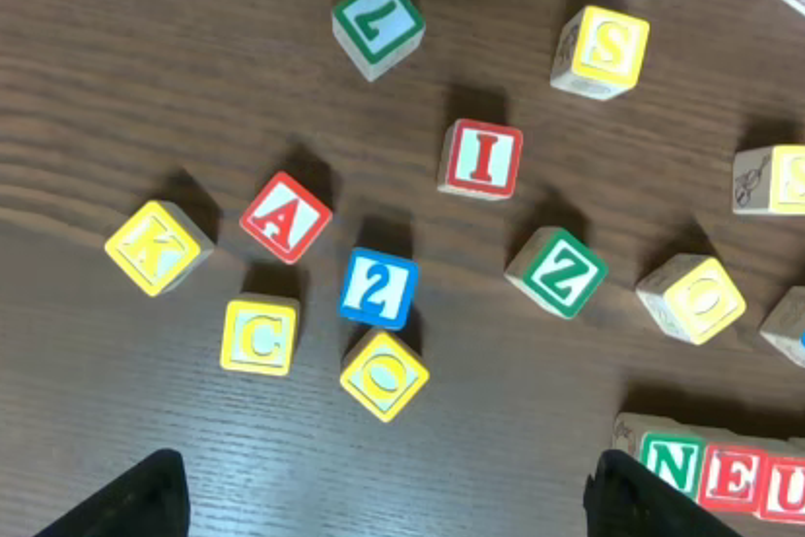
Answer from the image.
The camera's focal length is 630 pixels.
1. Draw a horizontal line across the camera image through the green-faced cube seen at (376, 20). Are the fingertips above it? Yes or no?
No.
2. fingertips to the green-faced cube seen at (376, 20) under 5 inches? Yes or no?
No
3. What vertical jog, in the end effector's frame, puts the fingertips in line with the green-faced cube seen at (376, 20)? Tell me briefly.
Go 2 inches up.
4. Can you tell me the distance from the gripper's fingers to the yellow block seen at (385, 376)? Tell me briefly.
About 7 inches straight-line.
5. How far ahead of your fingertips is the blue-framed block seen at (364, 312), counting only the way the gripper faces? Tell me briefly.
Around 7 inches to go.
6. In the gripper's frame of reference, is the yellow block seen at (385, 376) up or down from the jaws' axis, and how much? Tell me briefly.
Go 4 inches down.
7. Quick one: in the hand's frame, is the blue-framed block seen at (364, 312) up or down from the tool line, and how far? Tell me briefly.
Move 3 inches down.
